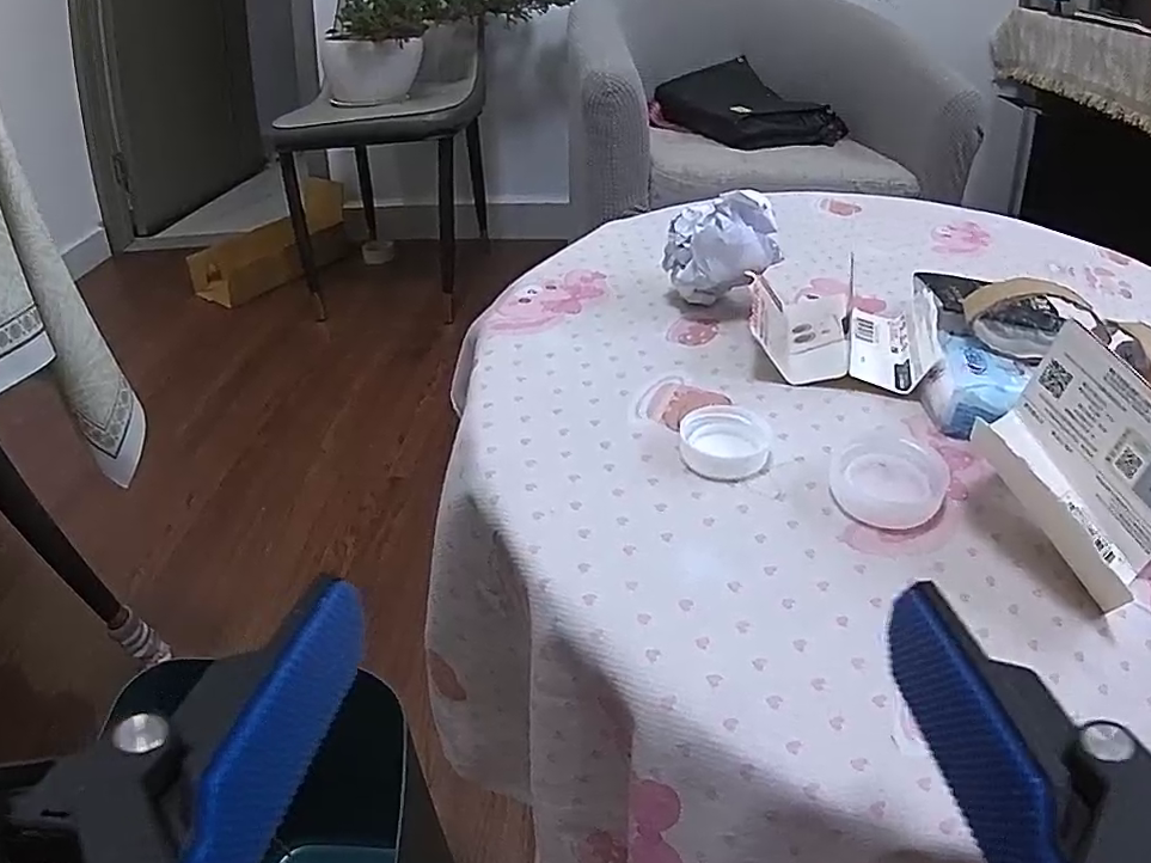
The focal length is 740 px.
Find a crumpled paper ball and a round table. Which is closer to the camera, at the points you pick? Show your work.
Crumpled paper ball: at (722, 248), depth: about 31.9 cm
Round table: at (745, 646), depth: about 18.0 cm
Compare the depths: 18.0 < 31.9
Closer to the camera: round table
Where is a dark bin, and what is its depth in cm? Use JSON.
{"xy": [334, 860], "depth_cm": 54.9}
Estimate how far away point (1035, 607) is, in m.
0.185
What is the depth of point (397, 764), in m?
0.499
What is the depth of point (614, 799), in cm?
20.9
